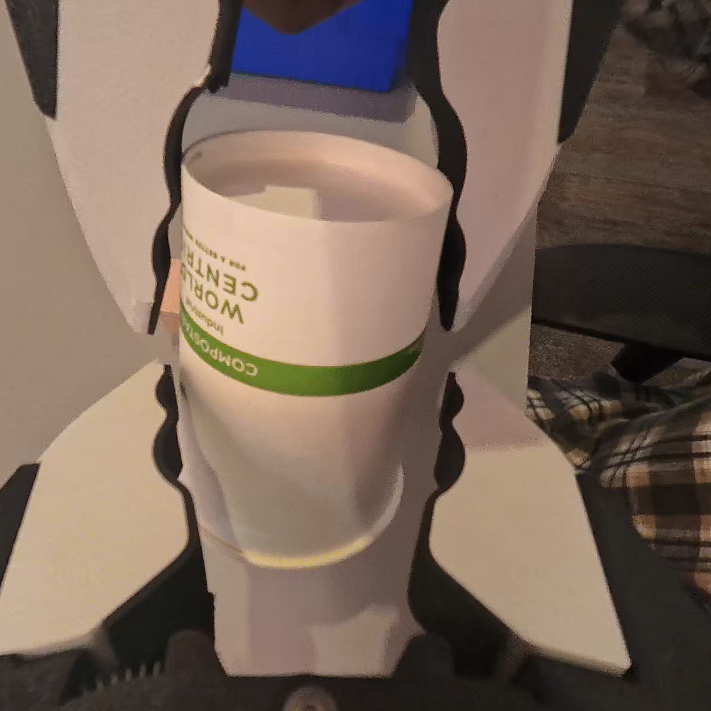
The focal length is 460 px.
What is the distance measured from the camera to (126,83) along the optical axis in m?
0.090

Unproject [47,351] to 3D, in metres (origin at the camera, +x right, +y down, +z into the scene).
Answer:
(-0.223, -0.001, 0.312)

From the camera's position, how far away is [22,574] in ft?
0.195

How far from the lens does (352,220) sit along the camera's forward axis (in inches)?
3.90

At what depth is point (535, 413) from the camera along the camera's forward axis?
0.463m

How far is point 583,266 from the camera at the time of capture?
416 millimetres

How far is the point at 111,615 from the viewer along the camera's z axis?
0.056 meters

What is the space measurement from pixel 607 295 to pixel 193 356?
387mm

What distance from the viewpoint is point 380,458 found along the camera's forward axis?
0.129 m

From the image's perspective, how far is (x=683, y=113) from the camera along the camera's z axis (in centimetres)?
144.1

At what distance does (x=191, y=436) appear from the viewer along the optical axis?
12.5cm

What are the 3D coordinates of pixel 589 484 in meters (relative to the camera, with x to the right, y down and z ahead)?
(0.043, 0.025, 0.088)

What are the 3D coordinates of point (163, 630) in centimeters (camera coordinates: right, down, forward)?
(-2.9, 4.2, 6.2)
